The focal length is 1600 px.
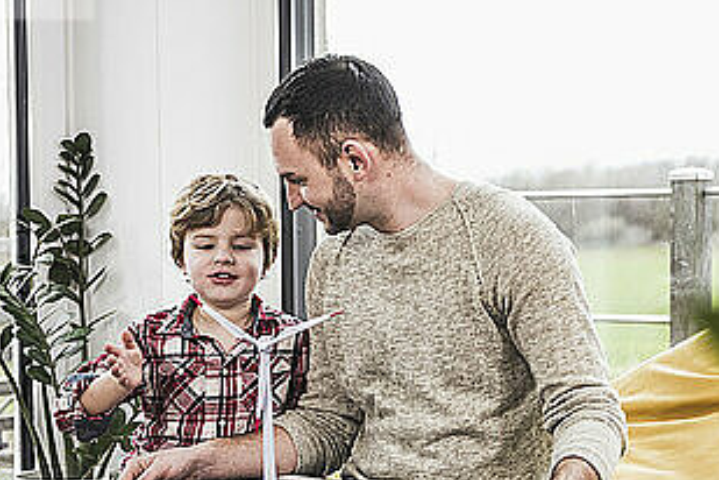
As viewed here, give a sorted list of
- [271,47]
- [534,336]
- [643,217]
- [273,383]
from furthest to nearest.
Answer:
[271,47]
[643,217]
[273,383]
[534,336]

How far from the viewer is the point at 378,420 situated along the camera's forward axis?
2.53 meters

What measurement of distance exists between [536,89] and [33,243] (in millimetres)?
1429

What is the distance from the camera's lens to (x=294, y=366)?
286 cm

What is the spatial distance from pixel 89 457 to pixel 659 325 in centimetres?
142

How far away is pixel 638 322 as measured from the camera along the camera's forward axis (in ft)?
12.0

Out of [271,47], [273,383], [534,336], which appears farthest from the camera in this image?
[271,47]

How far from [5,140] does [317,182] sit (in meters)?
2.05

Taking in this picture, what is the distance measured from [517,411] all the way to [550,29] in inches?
61.8

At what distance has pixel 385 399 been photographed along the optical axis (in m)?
2.51

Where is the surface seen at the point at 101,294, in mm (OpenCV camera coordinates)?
(-696, 149, 4356)

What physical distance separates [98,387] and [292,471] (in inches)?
27.4

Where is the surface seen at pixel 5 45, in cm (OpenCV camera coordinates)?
(-93, -51, 432)

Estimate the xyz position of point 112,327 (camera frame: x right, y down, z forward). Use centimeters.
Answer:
(-66, 23, 432)

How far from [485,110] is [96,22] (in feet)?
3.80

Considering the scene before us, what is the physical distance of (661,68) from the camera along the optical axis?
3.57 metres

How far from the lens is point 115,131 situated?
4331 mm

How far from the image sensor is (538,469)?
2398mm

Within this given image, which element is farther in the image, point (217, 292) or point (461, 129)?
point (461, 129)

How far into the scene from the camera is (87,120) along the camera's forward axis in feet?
14.4

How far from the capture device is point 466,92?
3921mm

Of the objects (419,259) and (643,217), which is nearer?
(419,259)

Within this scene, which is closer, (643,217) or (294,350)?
(294,350)
